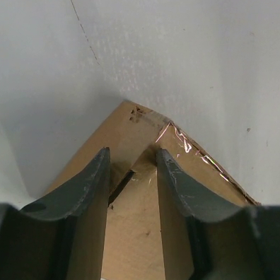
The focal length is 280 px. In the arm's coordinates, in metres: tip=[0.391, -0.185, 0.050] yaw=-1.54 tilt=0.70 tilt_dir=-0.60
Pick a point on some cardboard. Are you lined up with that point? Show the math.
Cardboard: pixel (132, 228)
Going straight down, the gripper lands at: (132, 149)
Offset right in the image ≈ -0.005 m
Offset up in the image ≈ -0.043 m
Image right, in the arm's axes = (cos(yaw), sin(yaw)) = (cos(-1.54), sin(-1.54)) = (0.031, -1.000)
Image up, in the arm's axes = (-sin(yaw), cos(yaw)) = (1.000, 0.031)
Move = offset right × image right + offset up × image up = -0.005 × (0.031, -1.000) + (-0.043) × (1.000, 0.031) = (-0.043, 0.004) m
Goal = tip + move = (0.391, -0.185) + (-0.043, 0.004) = (0.348, -0.181) m
Length of the move = √((-0.043)² + 0.004²) = 0.043 m
Lined up (within 0.02 m)? 0.043 ≥ 0.02, so no
